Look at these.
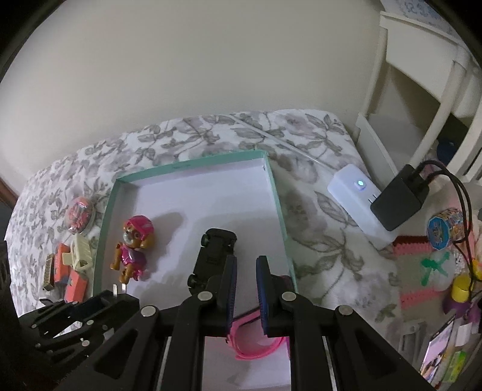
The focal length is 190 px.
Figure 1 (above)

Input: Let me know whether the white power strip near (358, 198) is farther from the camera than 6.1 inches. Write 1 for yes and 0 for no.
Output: 1
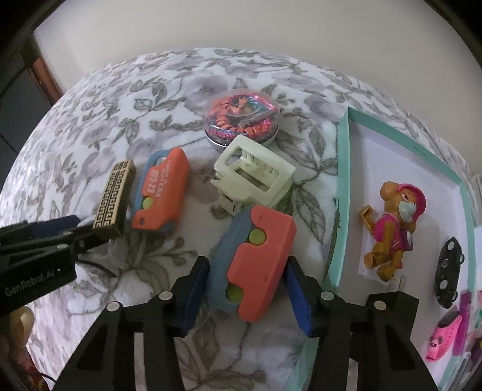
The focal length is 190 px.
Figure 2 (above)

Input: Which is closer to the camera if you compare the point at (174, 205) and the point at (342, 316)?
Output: the point at (342, 316)
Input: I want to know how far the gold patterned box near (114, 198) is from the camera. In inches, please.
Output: roughly 5 inches
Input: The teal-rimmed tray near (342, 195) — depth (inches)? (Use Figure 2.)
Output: roughly 5 inches
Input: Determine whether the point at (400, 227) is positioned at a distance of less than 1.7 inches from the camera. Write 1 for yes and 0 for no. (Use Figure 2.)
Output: 0
